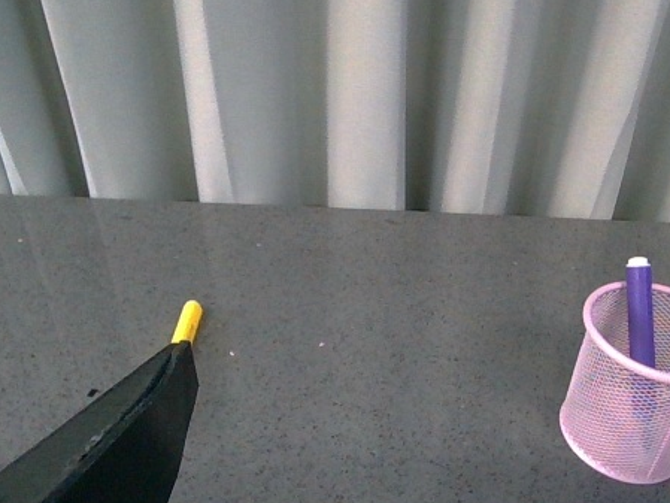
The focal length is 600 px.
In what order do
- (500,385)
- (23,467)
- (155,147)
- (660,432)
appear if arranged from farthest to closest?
(155,147), (500,385), (660,432), (23,467)

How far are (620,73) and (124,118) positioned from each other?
50.1cm

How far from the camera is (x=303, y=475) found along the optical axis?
37.1cm

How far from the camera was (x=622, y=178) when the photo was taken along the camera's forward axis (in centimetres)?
64.5

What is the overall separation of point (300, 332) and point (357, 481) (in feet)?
0.48

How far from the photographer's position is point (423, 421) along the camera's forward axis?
0.41m

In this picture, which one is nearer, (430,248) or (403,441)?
(403,441)

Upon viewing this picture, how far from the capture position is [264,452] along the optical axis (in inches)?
15.18

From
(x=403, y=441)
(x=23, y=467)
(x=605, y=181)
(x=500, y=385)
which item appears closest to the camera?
(x=23, y=467)

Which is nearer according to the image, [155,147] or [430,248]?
[430,248]

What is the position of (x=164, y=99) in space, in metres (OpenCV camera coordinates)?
(-0.182, -0.164, 0.651)

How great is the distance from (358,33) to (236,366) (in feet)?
1.06

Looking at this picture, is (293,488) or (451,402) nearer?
(293,488)

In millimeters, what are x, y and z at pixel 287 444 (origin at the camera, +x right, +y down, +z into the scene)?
(-31, 125, 392)

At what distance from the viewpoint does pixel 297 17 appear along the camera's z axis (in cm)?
58.6

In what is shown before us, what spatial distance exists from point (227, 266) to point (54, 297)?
0.15 metres

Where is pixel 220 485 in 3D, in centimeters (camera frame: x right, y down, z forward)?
(-6.9, 14.1, 36.6)

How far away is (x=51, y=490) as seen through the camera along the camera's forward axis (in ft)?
0.22

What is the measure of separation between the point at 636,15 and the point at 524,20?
0.10 metres

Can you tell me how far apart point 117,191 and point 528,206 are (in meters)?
0.47

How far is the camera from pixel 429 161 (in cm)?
66.4

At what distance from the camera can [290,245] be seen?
59.8 cm

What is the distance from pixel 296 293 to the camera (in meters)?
0.53
